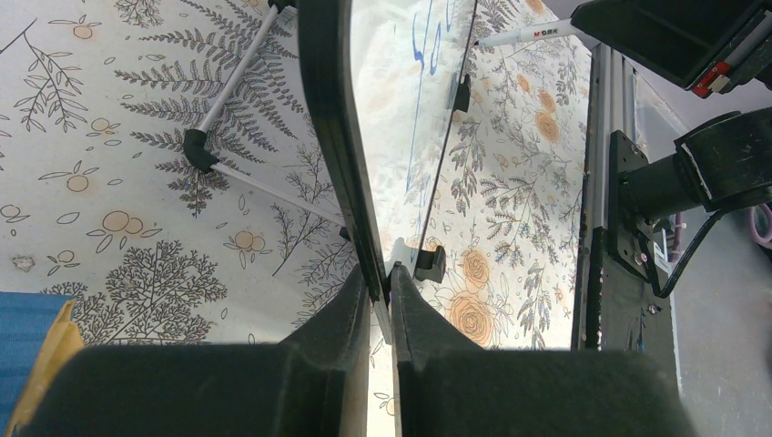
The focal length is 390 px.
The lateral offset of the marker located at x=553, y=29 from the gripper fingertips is 12cm to the right.
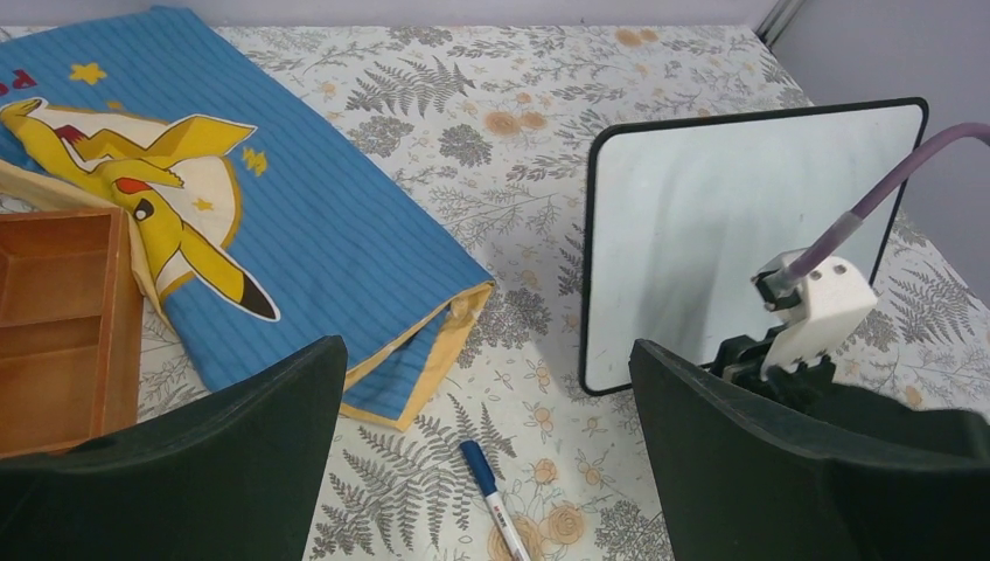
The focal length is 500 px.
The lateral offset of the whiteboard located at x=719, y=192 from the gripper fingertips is 16cm to the right.
